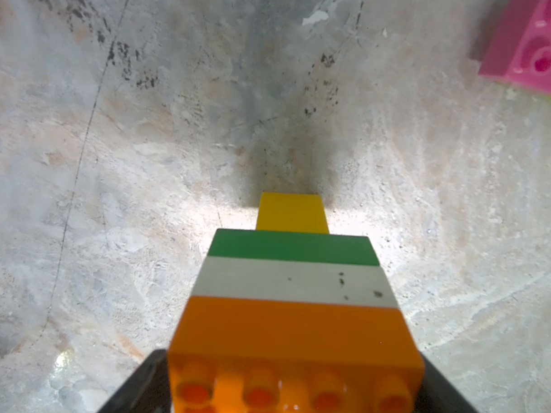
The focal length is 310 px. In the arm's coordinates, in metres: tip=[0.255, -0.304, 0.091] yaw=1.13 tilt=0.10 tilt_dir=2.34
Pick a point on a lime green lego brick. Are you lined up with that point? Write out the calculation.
Lime green lego brick: pixel (248, 244)
Where the gripper would land: (285, 361)
Gap right in the picture ~ -0.013 m
Gap up in the picture ~ 0.021 m
Picture right, in the arm's axes = (cos(yaw), sin(yaw)) = (cos(1.13), sin(1.13)) = (0.427, 0.904)
Picture up, in the arm's axes = (-sin(yaw), cos(yaw)) = (-0.904, 0.427)
Move = gap right * picture right + gap up * picture up = -0.013 * (0.427, 0.904) + 0.021 * (-0.904, 0.427) = (-0.025, -0.003) m
New position = tip + move = (0.255, -0.304) + (-0.025, -0.003) = (0.230, -0.307) m
Distance to move = sqrt((-0.025)**2 + (-0.003)**2) = 0.025 m
Lined up (within 0.02 m)? 0.025 >= 0.02, so no
